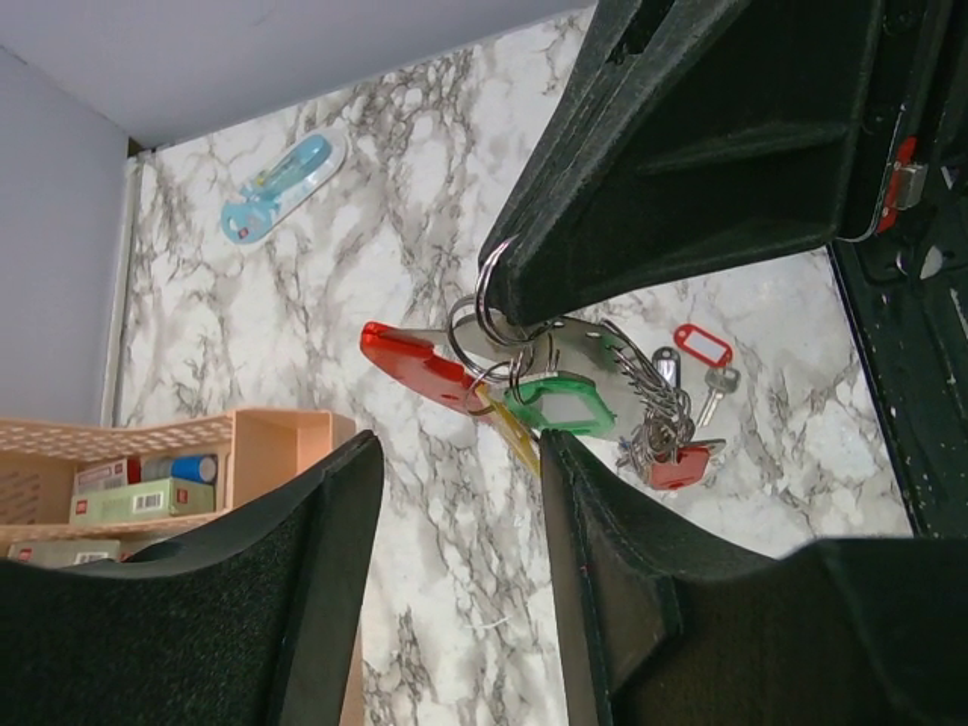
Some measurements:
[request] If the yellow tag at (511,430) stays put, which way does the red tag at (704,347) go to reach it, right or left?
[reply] left
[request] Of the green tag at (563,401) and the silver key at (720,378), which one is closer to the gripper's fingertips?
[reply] the green tag
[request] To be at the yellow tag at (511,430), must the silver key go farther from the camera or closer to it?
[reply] closer
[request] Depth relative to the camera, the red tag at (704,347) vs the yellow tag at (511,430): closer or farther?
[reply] farther
